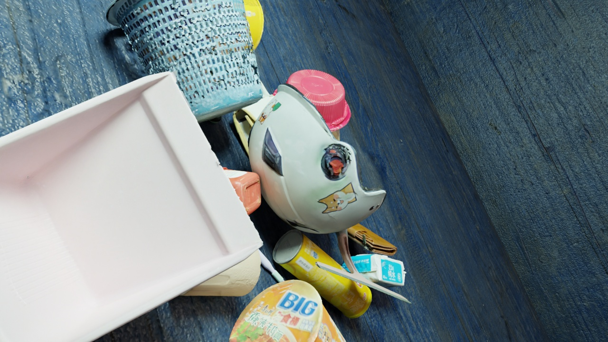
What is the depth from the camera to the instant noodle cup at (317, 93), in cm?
101.3
